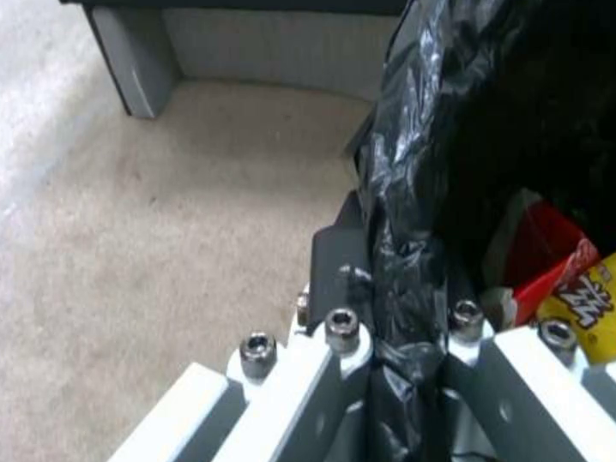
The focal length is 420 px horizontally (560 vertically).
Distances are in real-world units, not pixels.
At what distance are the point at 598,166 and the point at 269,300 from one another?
440 mm

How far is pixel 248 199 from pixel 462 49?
60.9cm

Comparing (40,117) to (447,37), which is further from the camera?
(40,117)

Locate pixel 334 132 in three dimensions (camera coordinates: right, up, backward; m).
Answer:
(0.047, 0.134, -0.756)

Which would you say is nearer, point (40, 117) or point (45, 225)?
point (45, 225)

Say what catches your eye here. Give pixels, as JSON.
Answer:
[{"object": "red-white packet", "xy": [544, 261]}]

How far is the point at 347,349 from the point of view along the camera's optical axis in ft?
0.31

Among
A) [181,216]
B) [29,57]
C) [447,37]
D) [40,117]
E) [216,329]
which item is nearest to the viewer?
[447,37]

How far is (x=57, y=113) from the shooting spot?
92.1 centimetres

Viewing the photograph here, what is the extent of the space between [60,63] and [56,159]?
0.32 m

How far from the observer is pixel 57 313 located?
0.63 metres

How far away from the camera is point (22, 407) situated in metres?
0.55

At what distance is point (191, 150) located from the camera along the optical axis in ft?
2.57

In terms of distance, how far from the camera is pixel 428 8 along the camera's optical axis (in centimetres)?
11.2

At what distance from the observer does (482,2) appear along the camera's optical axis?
0.330ft

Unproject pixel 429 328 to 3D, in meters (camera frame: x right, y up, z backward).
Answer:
(0.028, -0.017, -0.097)

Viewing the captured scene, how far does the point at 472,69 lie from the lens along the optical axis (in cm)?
10.2

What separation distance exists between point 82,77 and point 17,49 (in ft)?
0.95
